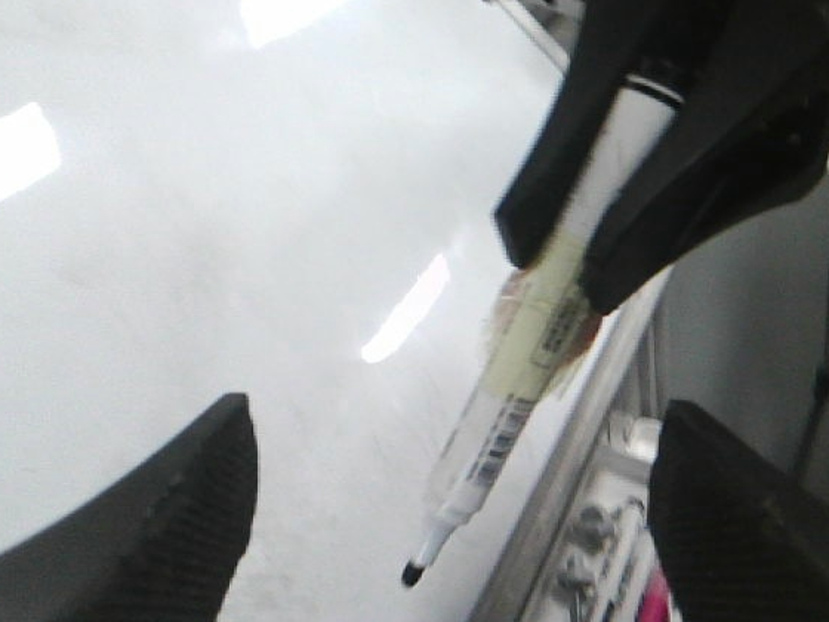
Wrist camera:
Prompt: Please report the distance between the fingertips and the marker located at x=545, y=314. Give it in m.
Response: about 0.057 m

